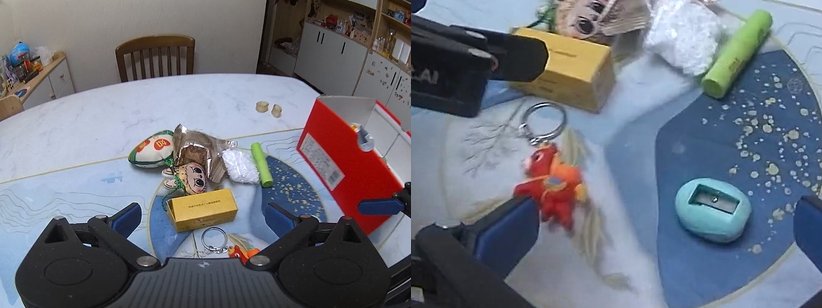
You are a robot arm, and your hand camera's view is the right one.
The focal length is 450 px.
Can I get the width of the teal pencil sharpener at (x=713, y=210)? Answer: about 1.5 in
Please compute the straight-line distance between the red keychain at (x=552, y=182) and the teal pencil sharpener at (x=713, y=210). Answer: about 3.4 in
